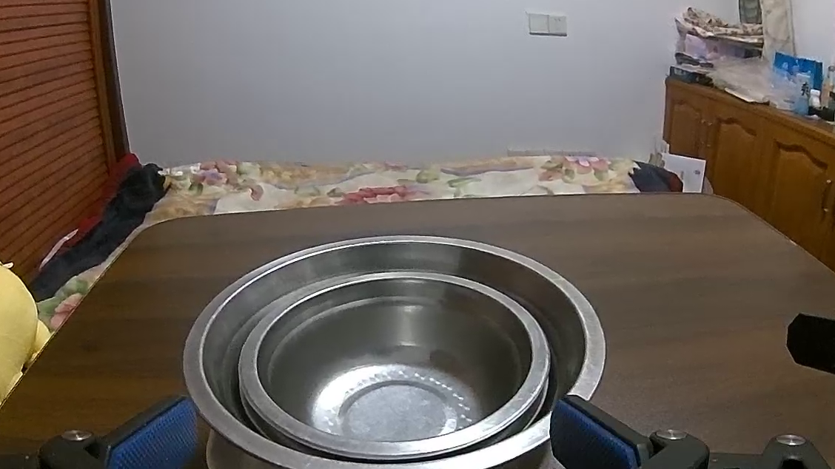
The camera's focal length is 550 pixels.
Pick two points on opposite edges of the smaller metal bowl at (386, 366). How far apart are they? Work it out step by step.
True size ≈ 12.9 cm
Opposite edges: (238, 365), (549, 365)
Size in the image = 549 − 238 = 311 px
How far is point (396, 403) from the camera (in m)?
0.252
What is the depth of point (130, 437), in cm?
11.0
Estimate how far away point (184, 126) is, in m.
2.268
